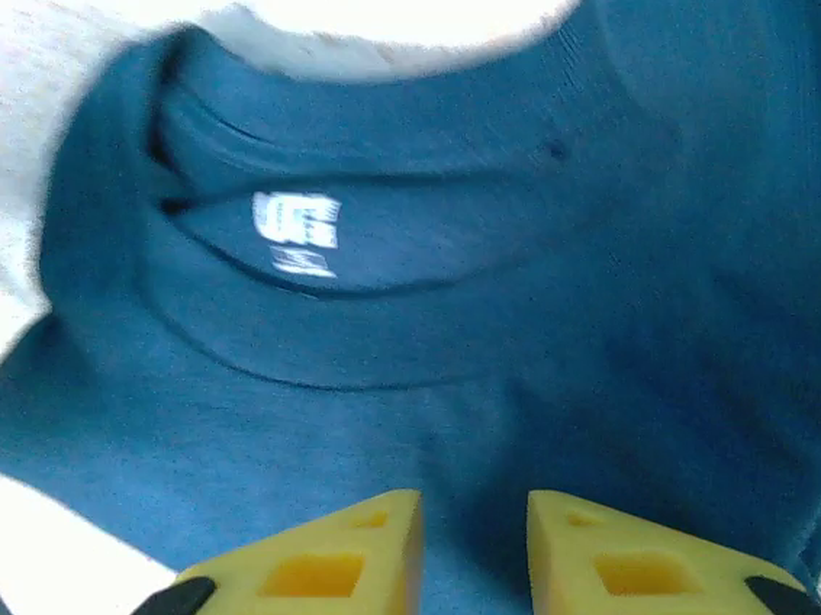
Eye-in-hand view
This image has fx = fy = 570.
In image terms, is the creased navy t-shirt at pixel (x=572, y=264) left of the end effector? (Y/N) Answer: N
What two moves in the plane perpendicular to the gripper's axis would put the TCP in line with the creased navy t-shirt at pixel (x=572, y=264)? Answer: right: 0.021 m, up: 0.027 m
